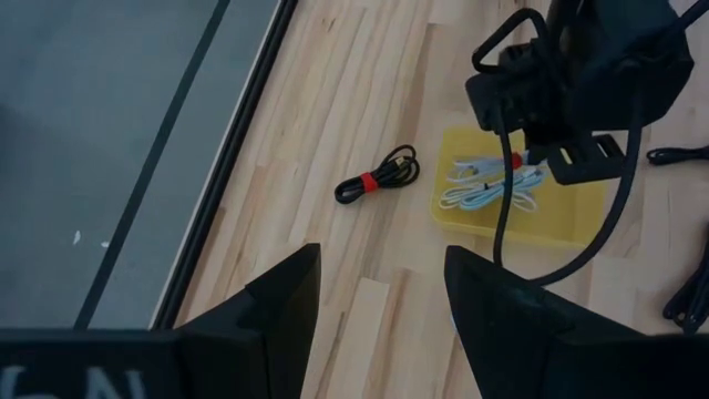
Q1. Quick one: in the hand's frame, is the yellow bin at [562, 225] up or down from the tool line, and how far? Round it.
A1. down 13 cm

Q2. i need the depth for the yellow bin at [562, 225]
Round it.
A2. approx. 46 cm

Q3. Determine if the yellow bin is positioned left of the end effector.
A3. no

